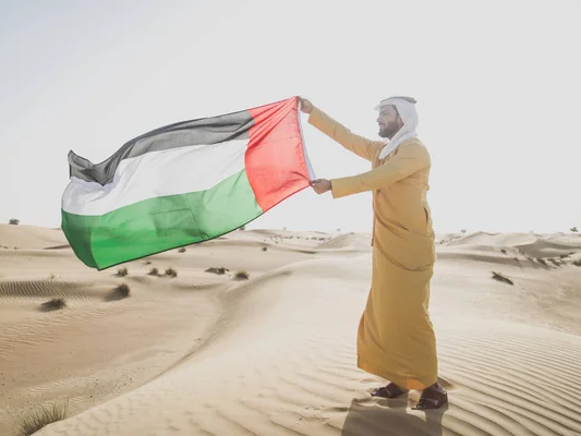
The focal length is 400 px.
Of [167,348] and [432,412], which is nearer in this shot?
[432,412]

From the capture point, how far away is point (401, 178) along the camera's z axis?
3277 mm

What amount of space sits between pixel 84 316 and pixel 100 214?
7.89 metres

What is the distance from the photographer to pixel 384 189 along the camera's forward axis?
3.48 m

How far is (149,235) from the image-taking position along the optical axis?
4.40 m

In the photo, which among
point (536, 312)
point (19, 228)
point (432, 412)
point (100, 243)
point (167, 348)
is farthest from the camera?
point (19, 228)

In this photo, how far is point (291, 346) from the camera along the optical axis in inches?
233

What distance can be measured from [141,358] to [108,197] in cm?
501

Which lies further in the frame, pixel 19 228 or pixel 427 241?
pixel 19 228

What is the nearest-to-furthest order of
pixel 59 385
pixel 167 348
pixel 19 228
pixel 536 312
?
pixel 59 385, pixel 167 348, pixel 536 312, pixel 19 228

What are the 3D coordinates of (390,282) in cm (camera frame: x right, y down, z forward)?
(83, 54, 334)

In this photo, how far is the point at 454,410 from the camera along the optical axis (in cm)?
325

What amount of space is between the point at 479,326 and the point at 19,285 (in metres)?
13.6

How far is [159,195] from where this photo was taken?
4.52 m

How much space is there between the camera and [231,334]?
924 cm

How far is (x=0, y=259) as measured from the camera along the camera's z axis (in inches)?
790

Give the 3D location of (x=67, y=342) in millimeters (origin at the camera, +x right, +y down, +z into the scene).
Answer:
(-5025, 2805, 8978)

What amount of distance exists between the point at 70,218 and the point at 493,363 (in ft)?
16.3

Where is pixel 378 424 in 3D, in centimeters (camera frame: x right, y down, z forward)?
(67, 156, 305)

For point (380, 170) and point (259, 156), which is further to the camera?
point (259, 156)

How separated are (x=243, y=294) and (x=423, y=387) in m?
11.3

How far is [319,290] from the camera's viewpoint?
12771mm

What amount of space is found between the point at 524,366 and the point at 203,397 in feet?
11.5
